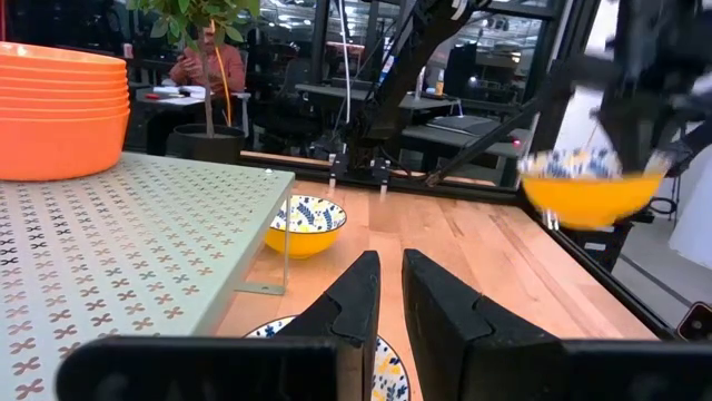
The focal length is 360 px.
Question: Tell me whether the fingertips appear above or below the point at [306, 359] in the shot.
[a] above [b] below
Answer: [a] above

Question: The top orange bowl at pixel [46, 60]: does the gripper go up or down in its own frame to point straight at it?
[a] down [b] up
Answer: [b] up

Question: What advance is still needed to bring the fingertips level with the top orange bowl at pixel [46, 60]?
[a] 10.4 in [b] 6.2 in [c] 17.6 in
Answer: [b] 6.2 in

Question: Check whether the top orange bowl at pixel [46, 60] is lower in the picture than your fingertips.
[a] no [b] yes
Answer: [a] no

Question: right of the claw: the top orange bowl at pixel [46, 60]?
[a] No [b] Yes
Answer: [a] No

